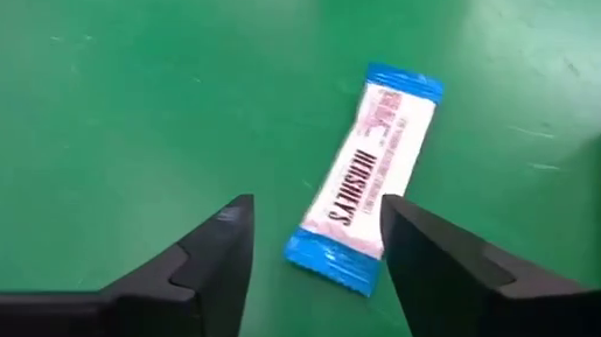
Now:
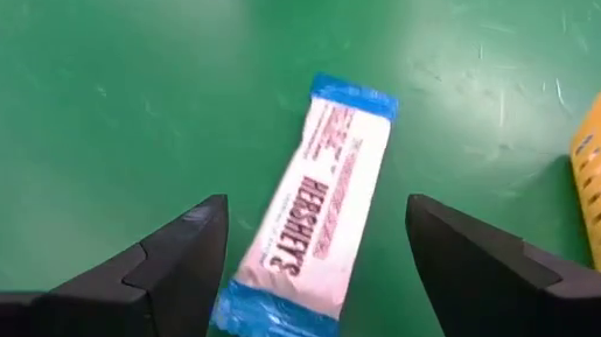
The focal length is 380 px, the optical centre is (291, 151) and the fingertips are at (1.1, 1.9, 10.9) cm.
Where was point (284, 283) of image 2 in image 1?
[338, 230]
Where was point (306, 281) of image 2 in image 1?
[355, 230]
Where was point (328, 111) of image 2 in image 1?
[380, 95]
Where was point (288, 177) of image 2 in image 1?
[344, 150]
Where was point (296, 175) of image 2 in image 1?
[351, 148]
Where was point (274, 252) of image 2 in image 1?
[332, 207]
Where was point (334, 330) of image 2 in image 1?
[376, 267]
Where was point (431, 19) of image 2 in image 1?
[491, 0]
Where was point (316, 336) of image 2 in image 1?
[362, 270]
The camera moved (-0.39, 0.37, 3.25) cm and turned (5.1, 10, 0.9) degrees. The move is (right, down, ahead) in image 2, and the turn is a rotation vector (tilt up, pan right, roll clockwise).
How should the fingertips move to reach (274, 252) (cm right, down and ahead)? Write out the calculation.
In image 1: (332, 207)
Lens distortion: small, but there's too little parallax to triangulate reliably
Estimated depth ≈ 11.4 cm
Right of the camera = (x − centre x) × depth / focal length = (274 − 291) × 11.4 / 380 = -0.5 cm
Down from the camera = (y − centre y) × depth / focal length = (252 − 151) × 11.4 / 380 = 3.0 cm
From the fingertips = (right, down, depth) − fingertips = (-0.5, 3.0, 11.4) − (1.1, 1.9, 10.9) = (-1.6, 1.1, 0.5) cm
If I closed now, would that point be between the fingertips? maybe
